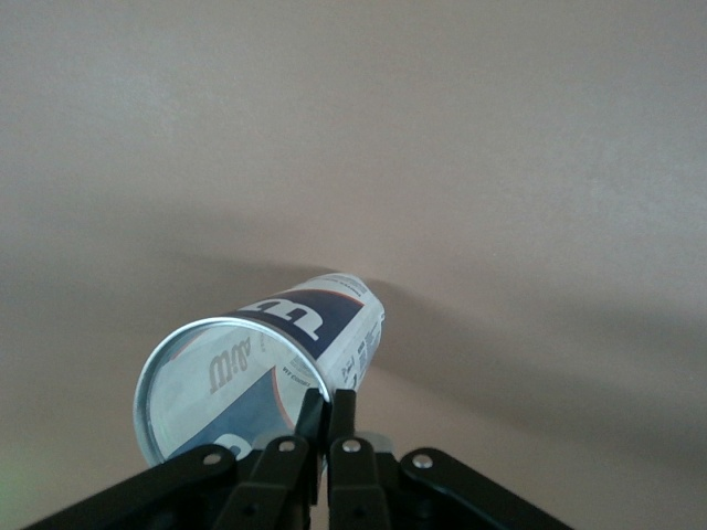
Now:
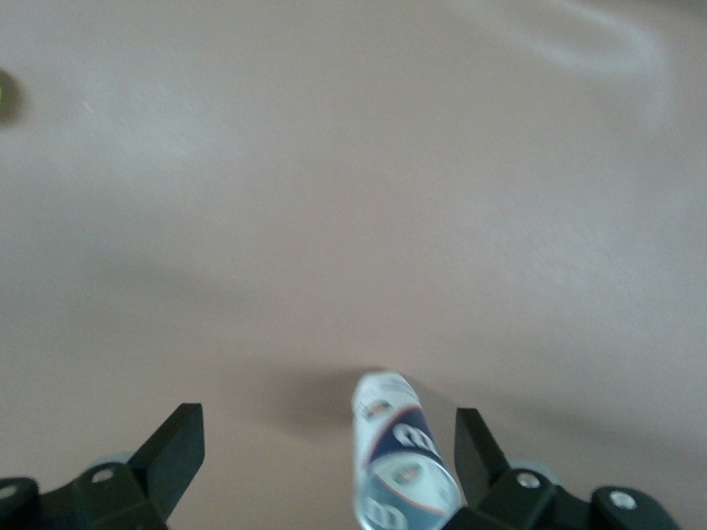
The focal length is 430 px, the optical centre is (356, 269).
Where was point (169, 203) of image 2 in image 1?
[38, 59]
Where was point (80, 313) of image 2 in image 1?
out of view
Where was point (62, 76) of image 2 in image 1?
out of view
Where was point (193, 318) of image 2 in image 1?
[92, 213]
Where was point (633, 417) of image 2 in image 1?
out of view
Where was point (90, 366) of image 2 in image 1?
out of view
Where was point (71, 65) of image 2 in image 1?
out of view
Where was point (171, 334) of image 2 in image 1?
[69, 236]
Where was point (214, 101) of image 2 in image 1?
out of view
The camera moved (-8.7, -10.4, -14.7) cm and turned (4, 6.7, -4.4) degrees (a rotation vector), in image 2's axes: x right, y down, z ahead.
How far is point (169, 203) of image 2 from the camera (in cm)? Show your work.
In image 1: (38, 59)
Lens distortion: small
With the camera's turn undone = (38, 59) rotated by (-4, -6.7, 4.4) degrees = (-16, 50)
Parallax in x = -16 - 169 = -185 px
Pixels from centre = -16 - 356 = -372 px
Depth = (focal length × move right - pixels from centre × move ahead) / parallax = (430 × (-8.7) - (-372) × (-14.7)) / (-185) = (-3741 - 5468.4) / (-185) = -9209.4 / (-185) = 49.8 cm
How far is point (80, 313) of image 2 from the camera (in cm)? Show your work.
In image 1: out of view, so can't triangulate
Depth by eye ≈ 50.7 cm
